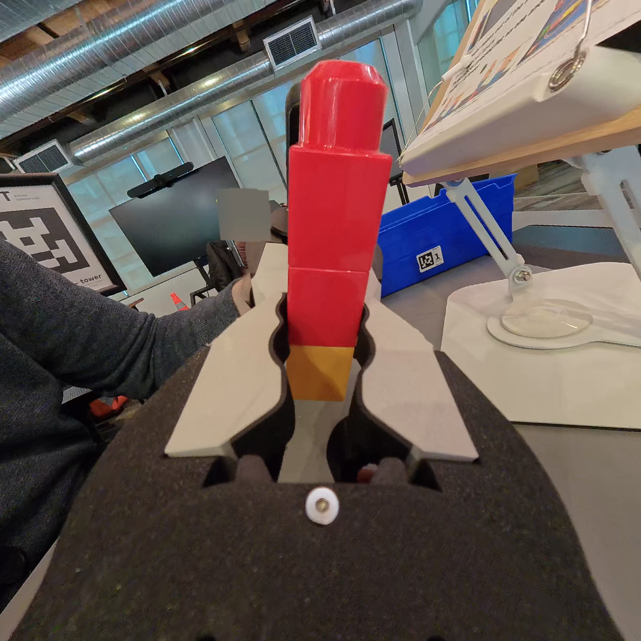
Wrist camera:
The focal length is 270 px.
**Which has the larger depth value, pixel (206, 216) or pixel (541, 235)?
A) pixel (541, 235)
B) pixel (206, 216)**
B)

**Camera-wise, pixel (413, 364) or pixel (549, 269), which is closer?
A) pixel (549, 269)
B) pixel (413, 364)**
B)

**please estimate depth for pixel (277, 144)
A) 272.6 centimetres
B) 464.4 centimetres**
B)

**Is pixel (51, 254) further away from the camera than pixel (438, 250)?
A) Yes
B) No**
A)

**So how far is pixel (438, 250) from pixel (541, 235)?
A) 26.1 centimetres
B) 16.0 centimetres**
B)

